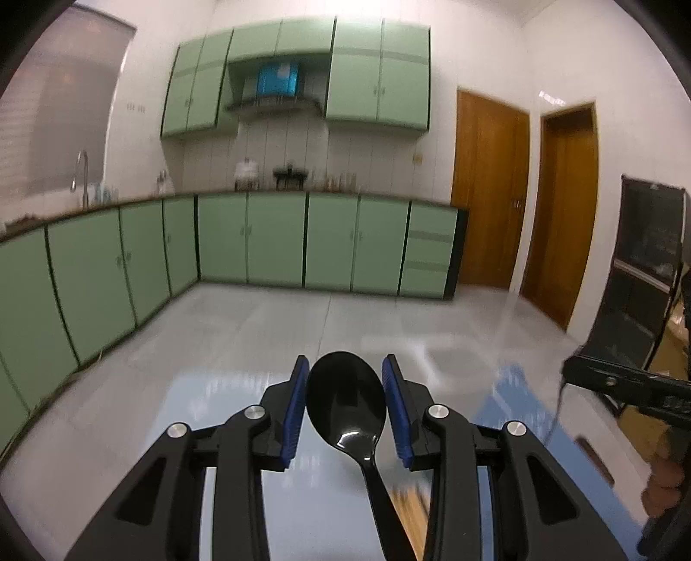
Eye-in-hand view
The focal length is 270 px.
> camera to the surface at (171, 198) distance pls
149 cm
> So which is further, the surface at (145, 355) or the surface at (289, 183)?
the surface at (289, 183)
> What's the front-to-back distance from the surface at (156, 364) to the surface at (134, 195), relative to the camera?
52 cm
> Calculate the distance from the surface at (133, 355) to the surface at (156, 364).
20 cm
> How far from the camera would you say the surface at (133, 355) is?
105 cm
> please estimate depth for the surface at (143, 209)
120 cm
